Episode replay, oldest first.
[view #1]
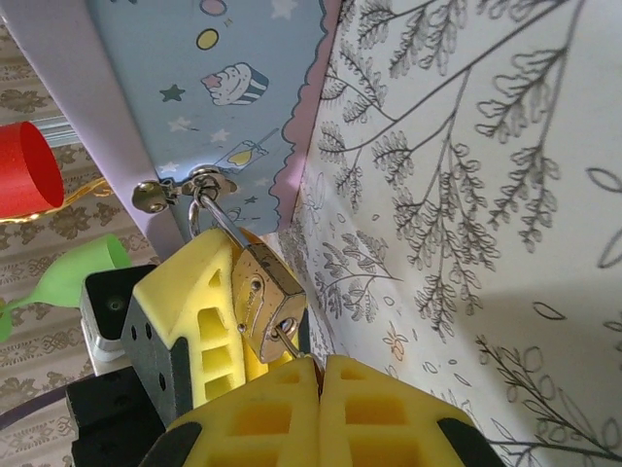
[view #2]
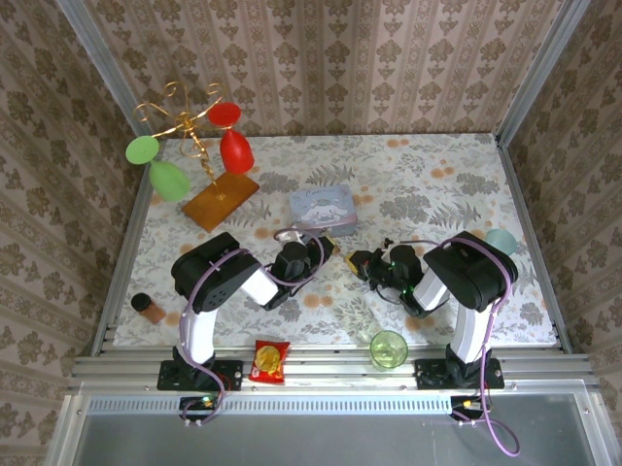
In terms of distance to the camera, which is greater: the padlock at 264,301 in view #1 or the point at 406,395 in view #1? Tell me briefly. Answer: the padlock at 264,301 in view #1
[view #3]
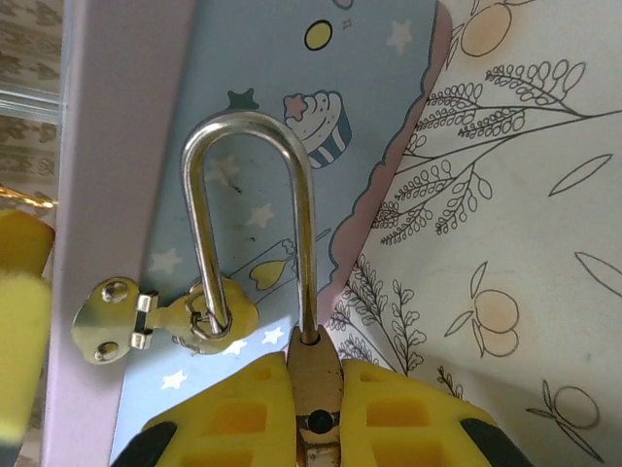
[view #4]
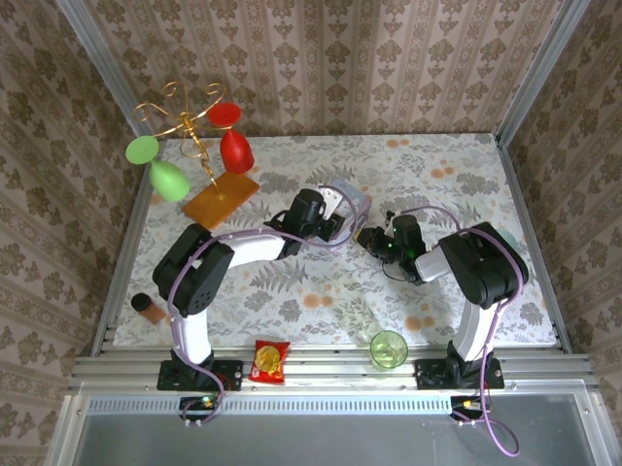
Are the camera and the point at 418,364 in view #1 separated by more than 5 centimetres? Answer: yes
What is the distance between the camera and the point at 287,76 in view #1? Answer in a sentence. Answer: I'd estimate 11.7 centimetres.
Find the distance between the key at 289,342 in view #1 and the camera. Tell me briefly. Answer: 12.3 centimetres.
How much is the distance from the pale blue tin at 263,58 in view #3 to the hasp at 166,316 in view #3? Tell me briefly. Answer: Close to 6.1 centimetres.
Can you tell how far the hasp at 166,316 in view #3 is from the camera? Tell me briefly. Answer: Maybe 8.9 centimetres.
